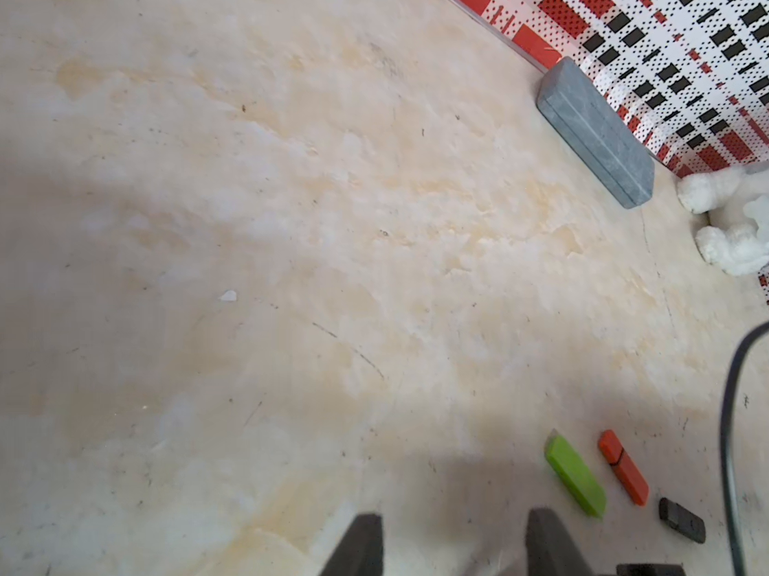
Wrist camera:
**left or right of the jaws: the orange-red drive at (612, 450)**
Right.

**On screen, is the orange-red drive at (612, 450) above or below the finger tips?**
Above.

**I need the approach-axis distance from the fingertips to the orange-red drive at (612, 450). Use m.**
0.194 meters.

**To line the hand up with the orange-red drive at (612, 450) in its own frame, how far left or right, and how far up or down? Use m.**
Right: 0.121 meters; down: 0.183 meters.

